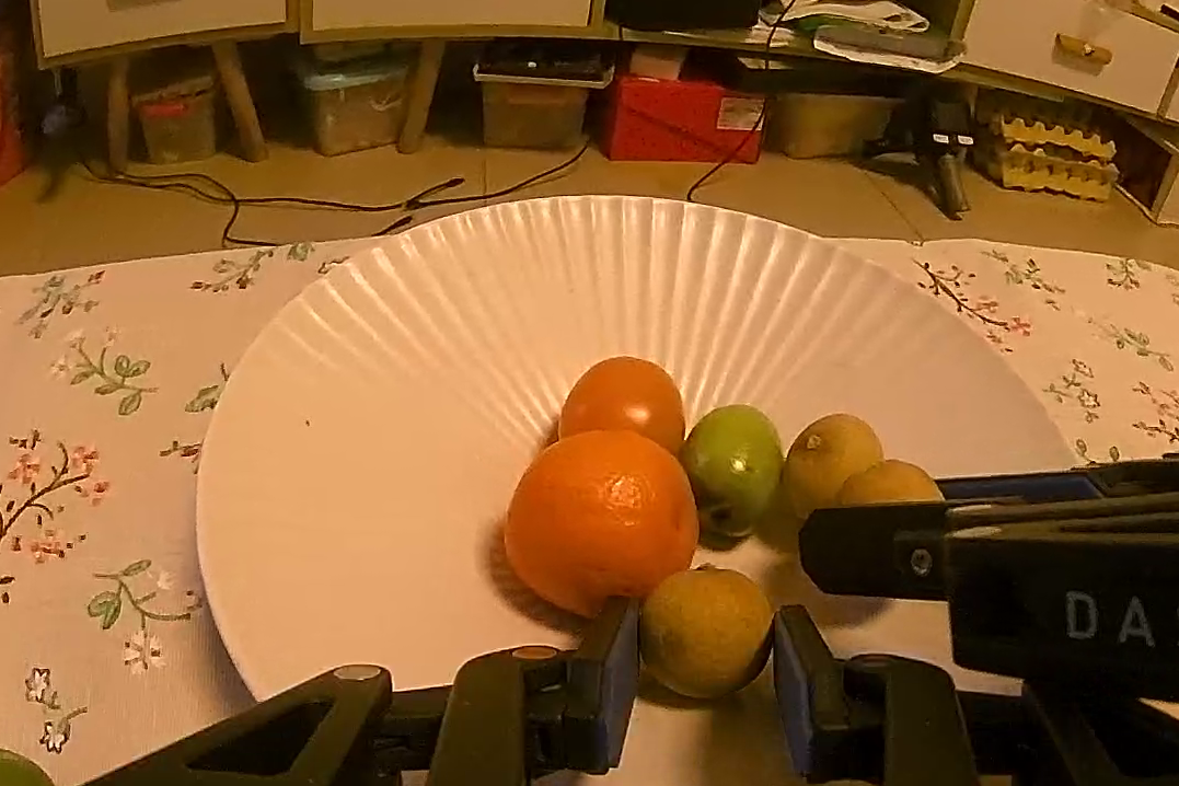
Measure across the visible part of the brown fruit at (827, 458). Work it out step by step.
Physical size: about 3.0 cm
Edge pixels: (779, 504), (867, 422)
Apparent size = sqrt((867 - 779)^2 + (504 - 422)^2) = 120 px
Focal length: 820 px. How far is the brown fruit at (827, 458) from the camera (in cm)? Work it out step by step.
Depth = focal length * physical size / apparent size = 820 * 3.0 / 120 = 20.5 cm
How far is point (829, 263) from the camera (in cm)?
25.1
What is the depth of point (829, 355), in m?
0.240
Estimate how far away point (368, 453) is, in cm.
18.2
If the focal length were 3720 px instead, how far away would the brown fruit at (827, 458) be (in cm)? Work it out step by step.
Depth = focal length * physical size / apparent size = 3720 * 3.0 / 120 = 93.0 cm
